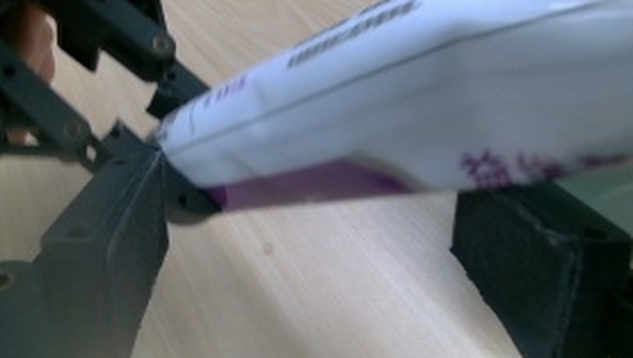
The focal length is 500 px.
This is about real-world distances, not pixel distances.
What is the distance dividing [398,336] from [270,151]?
126 millimetres

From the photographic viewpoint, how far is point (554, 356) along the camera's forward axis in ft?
0.256

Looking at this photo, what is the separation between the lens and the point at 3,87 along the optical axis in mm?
124

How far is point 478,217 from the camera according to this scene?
0.093 meters

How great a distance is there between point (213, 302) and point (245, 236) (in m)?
0.037

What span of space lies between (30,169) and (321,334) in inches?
9.61

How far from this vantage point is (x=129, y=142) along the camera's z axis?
5.38 inches

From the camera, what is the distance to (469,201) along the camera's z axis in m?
0.095

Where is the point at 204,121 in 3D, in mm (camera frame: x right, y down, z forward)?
(-29, -15, 126)

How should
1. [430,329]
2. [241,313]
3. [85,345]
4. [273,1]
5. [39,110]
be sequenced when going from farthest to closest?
[273,1]
[241,313]
[430,329]
[39,110]
[85,345]

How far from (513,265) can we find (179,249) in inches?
8.12

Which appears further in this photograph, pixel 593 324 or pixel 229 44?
pixel 229 44

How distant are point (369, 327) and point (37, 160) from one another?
0.266m

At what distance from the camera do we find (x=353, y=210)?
9.74 inches

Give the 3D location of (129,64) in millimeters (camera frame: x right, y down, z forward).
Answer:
(-65, -39, 164)

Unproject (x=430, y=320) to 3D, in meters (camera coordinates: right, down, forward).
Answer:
(0.045, 0.057, 0.209)

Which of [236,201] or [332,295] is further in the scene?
[332,295]

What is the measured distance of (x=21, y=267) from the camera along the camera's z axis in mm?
65

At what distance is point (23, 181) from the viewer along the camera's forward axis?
32.6 centimetres

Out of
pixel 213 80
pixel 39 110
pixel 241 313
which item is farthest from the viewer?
pixel 213 80

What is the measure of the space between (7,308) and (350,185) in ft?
0.222

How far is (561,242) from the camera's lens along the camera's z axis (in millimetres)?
74

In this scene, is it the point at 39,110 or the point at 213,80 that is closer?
the point at 39,110
